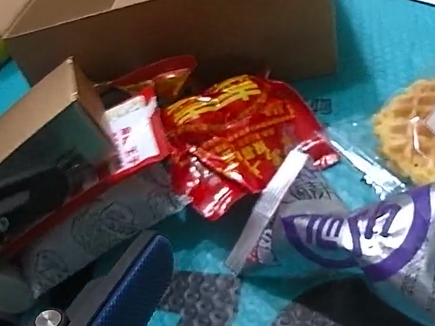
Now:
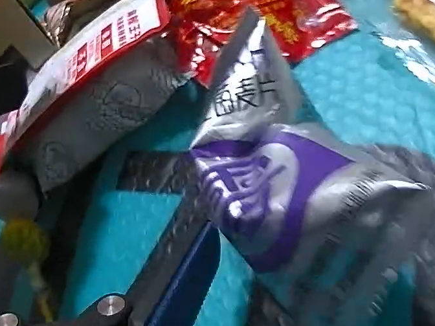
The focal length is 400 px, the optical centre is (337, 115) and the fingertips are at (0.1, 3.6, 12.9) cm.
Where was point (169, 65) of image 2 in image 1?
[164, 188]
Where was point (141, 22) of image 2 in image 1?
[137, 146]
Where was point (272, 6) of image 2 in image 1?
[262, 133]
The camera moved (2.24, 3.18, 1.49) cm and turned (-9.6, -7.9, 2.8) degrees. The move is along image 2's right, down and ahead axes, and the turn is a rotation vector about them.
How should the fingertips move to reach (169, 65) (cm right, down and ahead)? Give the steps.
Match in image 1: (164, 188)
Lens distortion: significant, but it mostly cancels in the depth
Without the rotation = (164, 188) rotated by (9.6, 7.9, -2.8) degrees = (230, 125)
Parallax in x = 230 − 169 = 61 px
Pixels from centre = 230 − 337 = -107 px
Depth = (focal length × move right − pixels from centre × move ahead) / parallax = (400 × 2.24 − (-107) × 1.49) / 61 = (896 − (-159.43)) / 61 = 1055.43 / 61 = 17.3 cm
Right of the camera ≈ -7.8 cm
Down from the camera ≈ -2.3 cm
From the fingertips = (right, down, depth) − fingertips = (-7.8, -2.3, 17.3) − (0.1, 3.6, 12.9) = (-7.9, -5.9, 4.4) cm
Is that point where the fingertips would close? no
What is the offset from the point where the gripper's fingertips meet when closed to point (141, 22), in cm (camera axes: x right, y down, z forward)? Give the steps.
Match in image 1: (137, 146)
Lens distortion: too large to triangulate
Estimated depth ≈ 16.3 cm
Right of the camera ≈ -8.9 cm
Down from the camera ≈ -4.2 cm
From the fingertips = (right, down, depth) − fingertips = (-8.9, -4.2, 16.3) − (0.1, 3.6, 12.9) = (-9.0, -7.8, 3.4) cm
Is that point where the fingertips would close? no
